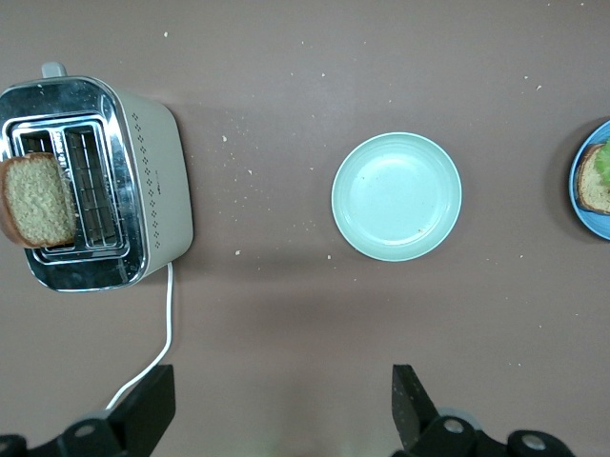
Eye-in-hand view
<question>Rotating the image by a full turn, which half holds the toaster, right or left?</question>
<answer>left</answer>
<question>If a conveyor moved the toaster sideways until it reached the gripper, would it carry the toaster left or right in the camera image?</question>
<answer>right</answer>
